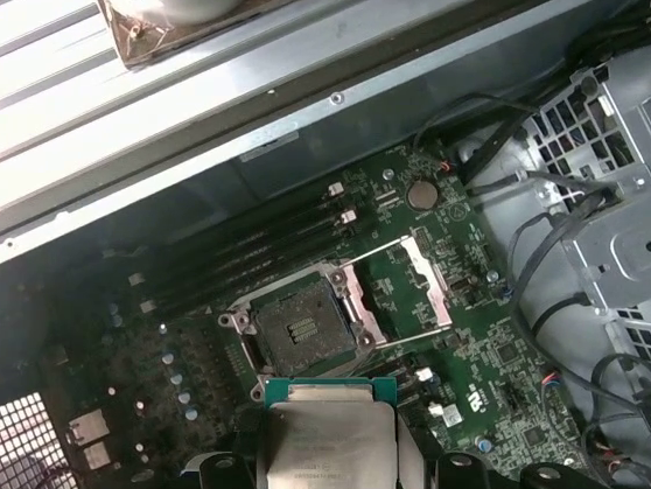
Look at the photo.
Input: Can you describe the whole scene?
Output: The view looks down into an open metal computer case with a green circuit board, an open processor socket, memory slots and a round coin battery. Black cables run along the right side near metal brackets and vents. At the bottom edge, a gripper holds a silver-topped processor with a green edge.
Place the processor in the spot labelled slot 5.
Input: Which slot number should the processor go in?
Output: Slot 5
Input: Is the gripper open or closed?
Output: Closed around a processor chip
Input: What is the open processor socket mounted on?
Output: The socket is mounted on the green circuit board.
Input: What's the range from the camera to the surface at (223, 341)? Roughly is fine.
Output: 317 millimeters.
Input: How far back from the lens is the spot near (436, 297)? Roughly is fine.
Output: 277 millimeters.
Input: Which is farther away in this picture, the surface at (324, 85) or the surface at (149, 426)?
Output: The surface at (149, 426).
